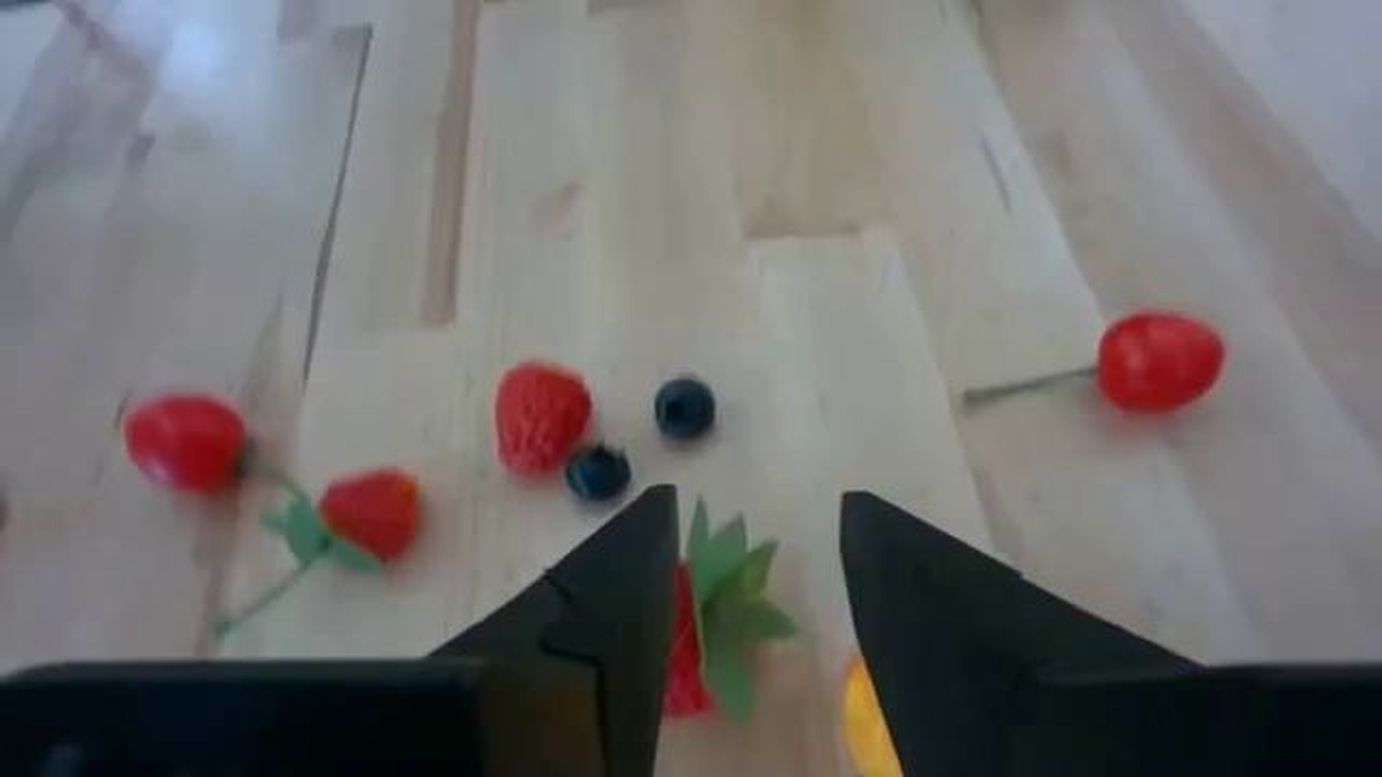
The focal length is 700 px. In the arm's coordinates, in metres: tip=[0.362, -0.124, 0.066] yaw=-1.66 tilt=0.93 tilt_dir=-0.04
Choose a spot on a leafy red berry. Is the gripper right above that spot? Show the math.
Leafy red berry: pixel (696, 626)
Going straight down, the gripper lands at: (760, 609)
Offset right in the picture ≈ -0.014 m
Offset up in the picture ≈ -0.005 m
Picture right, in the arm's axes = (cos(yaw), sin(yaw)) = (cos(-1.66), sin(-1.66)) = (-0.089, -0.996)
Picture up, in the arm's axes = (-sin(yaw), cos(yaw)) = (0.996, -0.089)
Move = offset right · picture right + offset up · picture up = -0.014 · (-0.089, -0.996) + (-0.005) · (0.996, -0.089) = (-0.004, 0.014) m
Target = tip + move = (0.362, -0.124) + (-0.004, 0.014) = (0.358, -0.110) m
Length of the move = √((-0.004)² + 0.014²) = 0.015 m
Lined up (within 0.02 m)? 0.015 < 0.02, so yes
